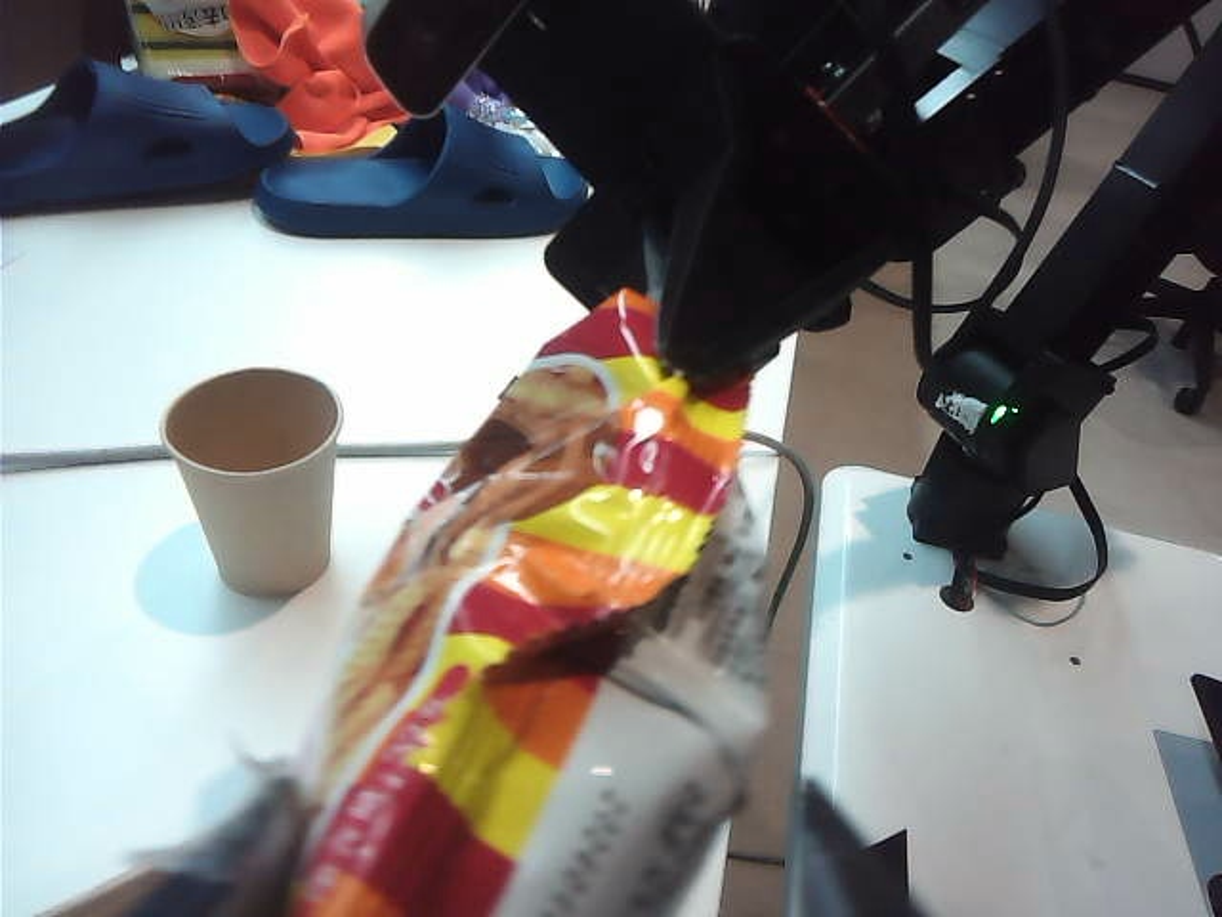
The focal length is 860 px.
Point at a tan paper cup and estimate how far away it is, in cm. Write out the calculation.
Position in the image: (249, 434)
Edge pixels: (252, 369), (252, 595)
Span in pixels = 595 - 369 = 226 px
Actual span ≈ 10.9 cm
Distance from the camera = focal length × actual span / span in pixels = 860 × 10.9 / 226 = 41.5 cm
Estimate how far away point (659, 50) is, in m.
0.199
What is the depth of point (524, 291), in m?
0.685
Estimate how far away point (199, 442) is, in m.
0.400
